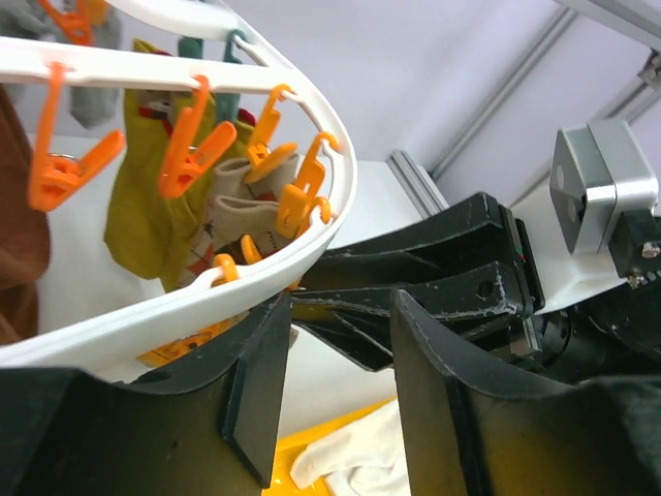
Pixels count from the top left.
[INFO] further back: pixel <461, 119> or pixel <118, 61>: pixel <461, 119>
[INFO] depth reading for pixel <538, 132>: 0.884 m
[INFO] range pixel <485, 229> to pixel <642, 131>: 0.714 m
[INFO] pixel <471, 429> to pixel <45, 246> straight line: 0.351 m
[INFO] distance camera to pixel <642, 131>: 0.697 m
